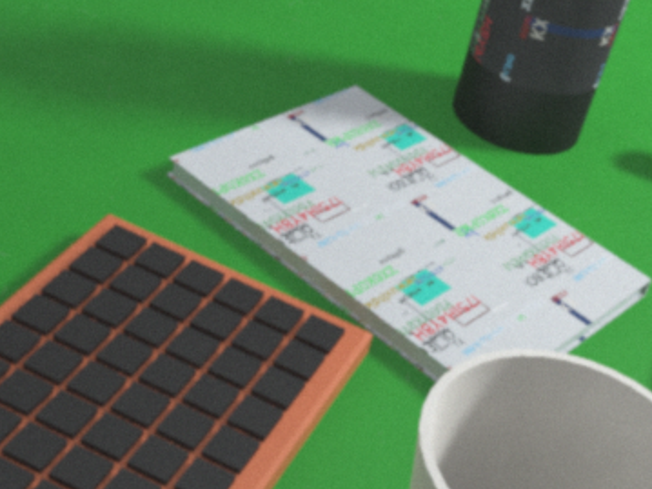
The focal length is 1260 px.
Let me know whether point (642, 435) is farther from the camera than 0.17 m.
Answer:
yes
the depth at point (551, 88) (meters)? Digits only.
Answer:
0.666
Does the book near (409, 233) sit beyond the 0.3 m mark from the camera?
Answer:
yes
Determine whether point (445, 155) is located at a distance greater than 0.9 m from the camera.
Answer:
no
Is the camera closer to point (133, 93) than to point (62, 322)?
Answer:
no
Tell me how far into the scene point (473, 109) sits, measured from the camera. In meters, please. Digits only.
Answer:
0.694
